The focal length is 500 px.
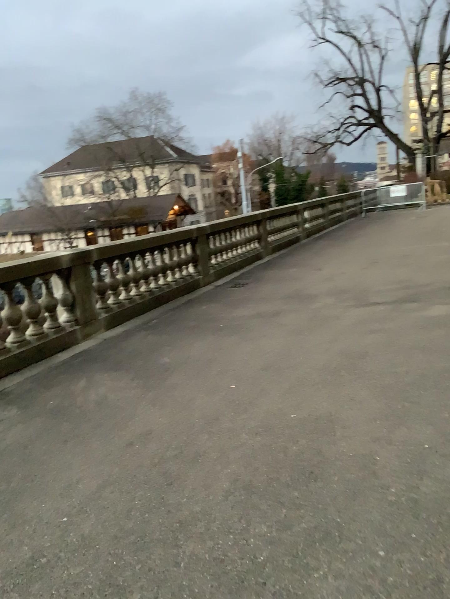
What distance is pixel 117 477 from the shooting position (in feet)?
8.97

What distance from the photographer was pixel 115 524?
233cm

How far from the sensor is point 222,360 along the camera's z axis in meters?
4.53

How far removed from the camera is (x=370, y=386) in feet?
11.5

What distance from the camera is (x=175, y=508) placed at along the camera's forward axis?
2.40m

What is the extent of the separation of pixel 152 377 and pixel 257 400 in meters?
1.20

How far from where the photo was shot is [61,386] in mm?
4477

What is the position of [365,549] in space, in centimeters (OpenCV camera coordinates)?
(56, 102, 197)

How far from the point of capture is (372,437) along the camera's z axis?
9.20ft

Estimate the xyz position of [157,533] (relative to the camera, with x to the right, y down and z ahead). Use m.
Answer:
(-0.30, 1.08, 2.22)

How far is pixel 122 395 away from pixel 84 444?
825mm

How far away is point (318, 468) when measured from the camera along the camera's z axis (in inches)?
102

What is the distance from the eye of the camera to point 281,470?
8.55ft

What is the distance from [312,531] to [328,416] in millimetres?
1073

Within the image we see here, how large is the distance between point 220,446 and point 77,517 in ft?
2.89

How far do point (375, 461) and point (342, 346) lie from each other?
6.55 feet

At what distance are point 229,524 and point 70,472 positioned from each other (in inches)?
43.4

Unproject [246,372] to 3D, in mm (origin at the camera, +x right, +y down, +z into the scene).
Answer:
(185, 661, 4133)
